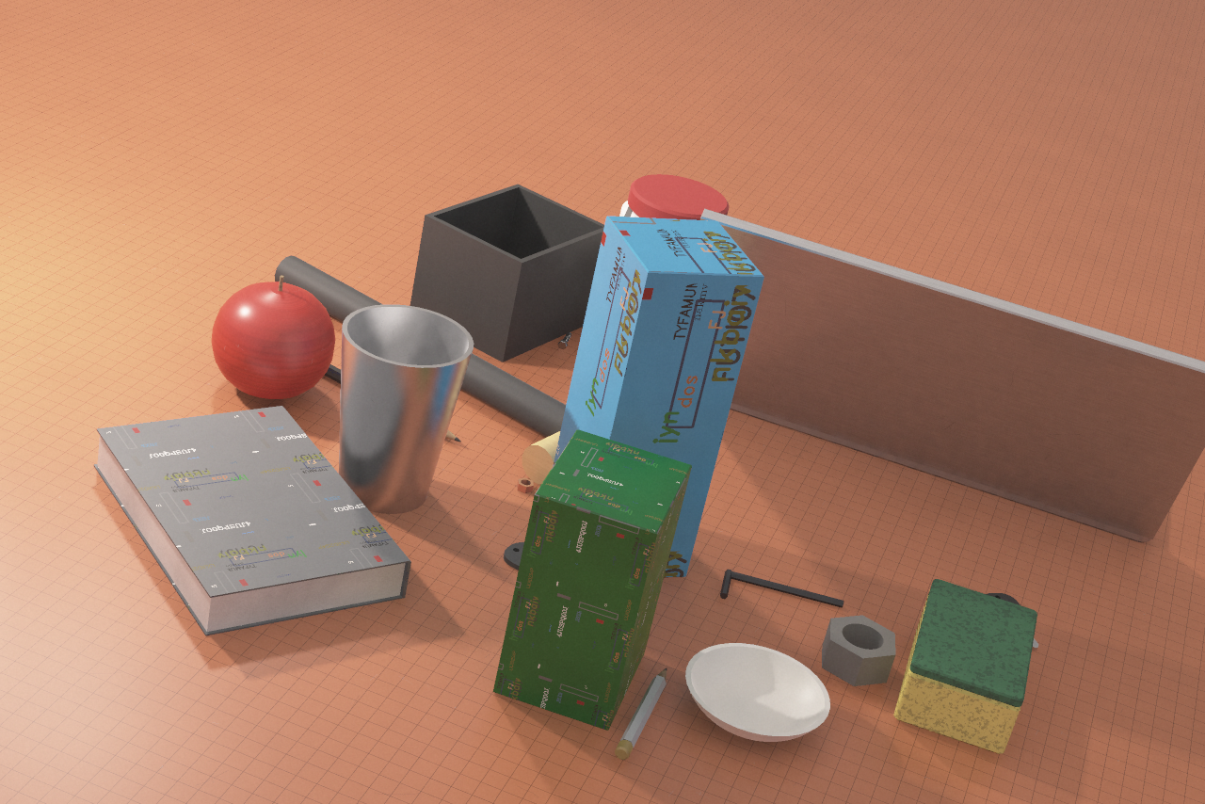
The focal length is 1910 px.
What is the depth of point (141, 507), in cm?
108.2
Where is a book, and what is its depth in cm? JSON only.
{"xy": [249, 519], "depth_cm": 107.5}
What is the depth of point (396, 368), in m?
1.095
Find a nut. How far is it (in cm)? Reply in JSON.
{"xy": [524, 485], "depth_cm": 120.6}
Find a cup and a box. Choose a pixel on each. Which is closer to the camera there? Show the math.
Cup: pixel (397, 401), depth ≈ 110.8 cm
Box: pixel (590, 577), depth ≈ 97.6 cm
Depths: 97.6 < 110.8
Closer: box
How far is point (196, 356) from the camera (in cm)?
127.8
